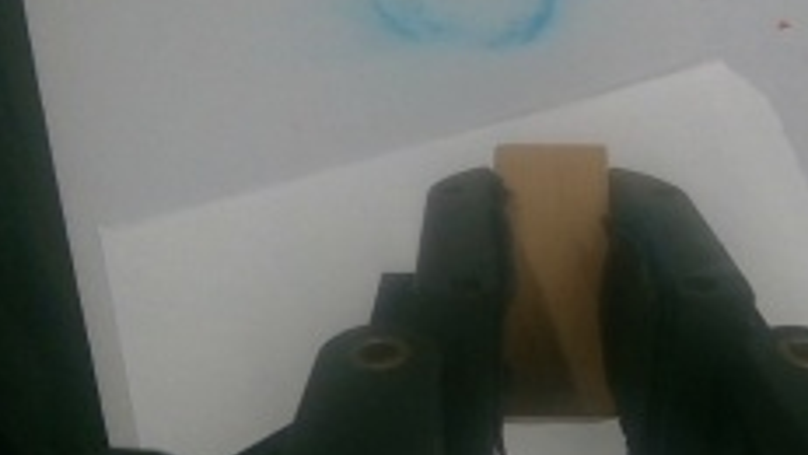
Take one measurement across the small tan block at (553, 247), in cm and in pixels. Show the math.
Physical size ≈ 3.8 cm
Edges: (552, 144), (556, 417)
Size in pixels = √((556 - 552)² + (417 - 144)²) = 273 px
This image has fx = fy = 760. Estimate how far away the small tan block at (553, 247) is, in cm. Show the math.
Depth = focal length · physical size / size in pixels = 760 · 3.8 / 273 = 10.6 cm
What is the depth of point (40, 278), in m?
0.175
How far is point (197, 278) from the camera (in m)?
0.159
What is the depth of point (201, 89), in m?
0.179
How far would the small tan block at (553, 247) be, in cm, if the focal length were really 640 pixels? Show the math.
Depth = focal length · physical size / size in pixels = 640 · 3.8 / 273 = 8.9 cm
